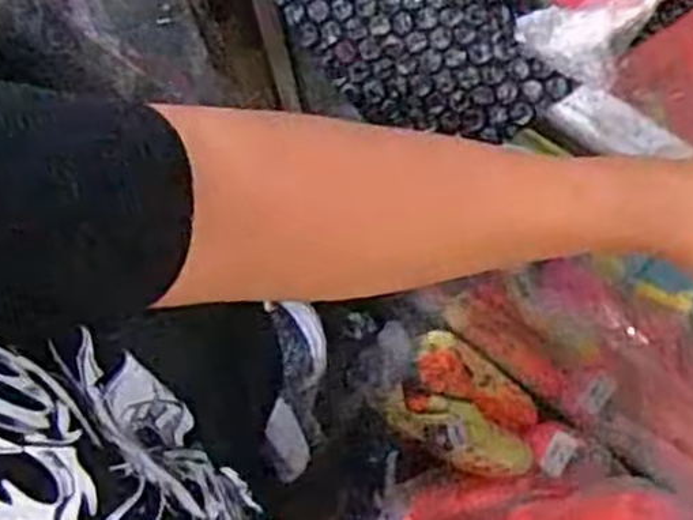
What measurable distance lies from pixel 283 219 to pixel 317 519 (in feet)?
3.19

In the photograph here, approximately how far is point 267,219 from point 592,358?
2.830 feet

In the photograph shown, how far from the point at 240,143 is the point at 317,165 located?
3.8 centimetres

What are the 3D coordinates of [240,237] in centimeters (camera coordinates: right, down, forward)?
(-4.8, -1.0, 42.9)

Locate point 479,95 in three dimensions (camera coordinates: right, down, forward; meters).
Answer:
(0.073, -0.090, 0.520)

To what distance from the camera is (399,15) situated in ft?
1.70

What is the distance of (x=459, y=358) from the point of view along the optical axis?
121.4 cm

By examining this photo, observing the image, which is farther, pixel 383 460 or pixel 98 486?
pixel 383 460

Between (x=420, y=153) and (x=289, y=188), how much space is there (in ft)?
0.21

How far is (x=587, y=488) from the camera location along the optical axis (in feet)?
4.03

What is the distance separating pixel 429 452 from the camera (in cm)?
123.7

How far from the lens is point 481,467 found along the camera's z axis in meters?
1.24

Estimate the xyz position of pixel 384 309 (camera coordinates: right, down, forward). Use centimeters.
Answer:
(5.3, 6.9, 132.2)

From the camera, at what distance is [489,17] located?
51.8 centimetres

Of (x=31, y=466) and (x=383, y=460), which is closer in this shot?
(x=31, y=466)

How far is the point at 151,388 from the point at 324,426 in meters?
0.83

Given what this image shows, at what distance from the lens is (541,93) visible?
51.3cm

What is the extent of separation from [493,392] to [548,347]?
0.10 metres

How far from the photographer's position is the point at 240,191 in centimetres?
42.5

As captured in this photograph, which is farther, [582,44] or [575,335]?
[575,335]

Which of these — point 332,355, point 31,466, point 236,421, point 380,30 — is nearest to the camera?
point 31,466

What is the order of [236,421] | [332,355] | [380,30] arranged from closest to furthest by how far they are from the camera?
[380,30] → [236,421] → [332,355]

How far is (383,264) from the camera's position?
461 millimetres
